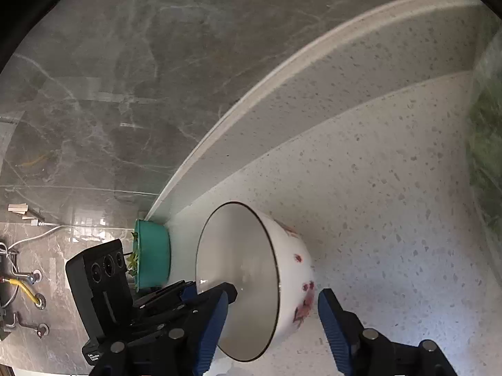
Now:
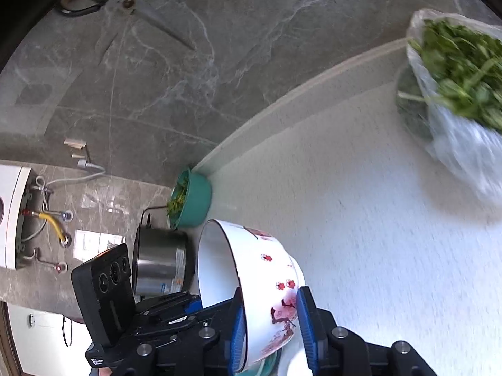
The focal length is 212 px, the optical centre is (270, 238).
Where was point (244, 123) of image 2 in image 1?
[176, 171]
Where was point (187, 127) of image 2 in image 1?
[111, 184]
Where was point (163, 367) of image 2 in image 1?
on the gripper
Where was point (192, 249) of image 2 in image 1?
hidden
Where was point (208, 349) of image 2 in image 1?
on the gripper
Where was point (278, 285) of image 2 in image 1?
moved
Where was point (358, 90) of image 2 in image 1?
[352, 100]
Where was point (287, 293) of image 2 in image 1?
moved
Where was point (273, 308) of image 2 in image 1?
moved
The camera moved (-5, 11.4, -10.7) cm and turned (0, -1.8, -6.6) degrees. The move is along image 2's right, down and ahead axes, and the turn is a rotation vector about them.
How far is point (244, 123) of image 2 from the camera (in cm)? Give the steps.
Same point in image 1: (176, 171)
Lens distortion: too large to triangulate
Depth by eye ≈ 34.1 cm
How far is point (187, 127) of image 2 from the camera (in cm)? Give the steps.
Same point in image 1: (111, 184)
Lens distortion: too large to triangulate
Depth by eye ≈ 35.0 cm
